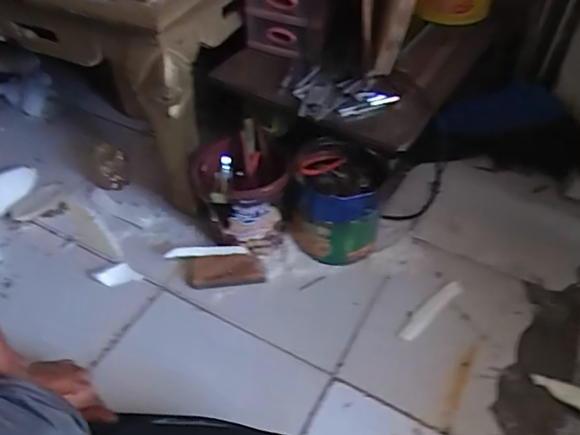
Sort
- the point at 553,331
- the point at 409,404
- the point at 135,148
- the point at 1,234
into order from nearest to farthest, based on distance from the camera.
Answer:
the point at 409,404 → the point at 553,331 → the point at 1,234 → the point at 135,148

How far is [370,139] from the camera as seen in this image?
2.190 feet

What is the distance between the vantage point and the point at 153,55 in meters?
0.641

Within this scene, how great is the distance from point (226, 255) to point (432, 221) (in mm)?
354

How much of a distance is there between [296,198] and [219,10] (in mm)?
295

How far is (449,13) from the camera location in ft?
2.824

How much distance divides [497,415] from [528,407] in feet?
0.150

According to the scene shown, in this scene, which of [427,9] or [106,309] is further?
[427,9]

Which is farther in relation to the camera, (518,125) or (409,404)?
(518,125)

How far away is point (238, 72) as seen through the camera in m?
0.755

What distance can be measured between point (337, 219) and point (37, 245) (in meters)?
0.503

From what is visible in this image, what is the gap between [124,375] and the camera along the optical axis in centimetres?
68.6

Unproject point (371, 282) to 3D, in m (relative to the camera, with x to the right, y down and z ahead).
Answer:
(0.128, 0.102, 0.785)

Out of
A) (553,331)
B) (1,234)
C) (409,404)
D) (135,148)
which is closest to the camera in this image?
(409,404)

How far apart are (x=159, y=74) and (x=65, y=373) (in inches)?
15.56

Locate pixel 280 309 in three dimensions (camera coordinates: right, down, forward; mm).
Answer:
(-15, 140, 756)

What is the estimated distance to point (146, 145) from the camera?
1.010 meters

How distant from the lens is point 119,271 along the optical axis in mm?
792

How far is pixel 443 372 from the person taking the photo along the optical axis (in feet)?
2.250

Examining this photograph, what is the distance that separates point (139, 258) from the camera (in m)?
0.811

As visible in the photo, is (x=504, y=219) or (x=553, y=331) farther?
(x=504, y=219)

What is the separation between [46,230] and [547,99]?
2.916 ft

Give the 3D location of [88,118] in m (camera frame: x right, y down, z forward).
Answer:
(-0.436, -0.213, 1.081)
